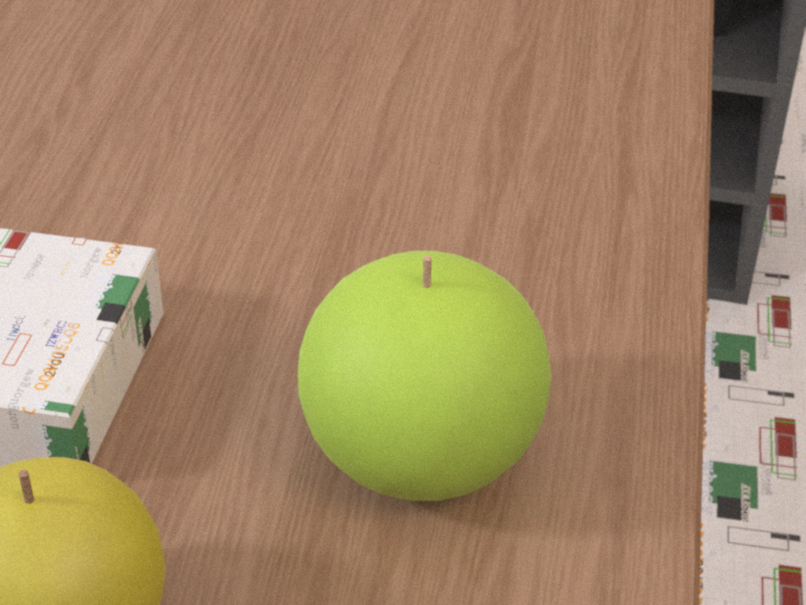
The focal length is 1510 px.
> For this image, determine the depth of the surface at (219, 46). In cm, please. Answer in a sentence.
The z-distance from the camera to the surface at (219, 46) is 68.1cm.
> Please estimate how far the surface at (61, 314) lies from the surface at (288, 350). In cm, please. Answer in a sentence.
The 3D distance between the surface at (61, 314) and the surface at (288, 350) comes to 8.0cm.
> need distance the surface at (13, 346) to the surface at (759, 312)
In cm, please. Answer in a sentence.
The straight-line distance between the surface at (13, 346) and the surface at (759, 312) is 139.2cm.
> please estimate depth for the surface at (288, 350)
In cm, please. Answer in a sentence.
The camera sees the surface at (288, 350) at a depth of 52.6cm.
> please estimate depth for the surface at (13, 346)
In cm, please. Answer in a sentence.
The distance between the camera and the surface at (13, 346) comes out to 48.0cm.
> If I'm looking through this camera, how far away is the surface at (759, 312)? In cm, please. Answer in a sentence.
The depth of the surface at (759, 312) is 176.3cm.
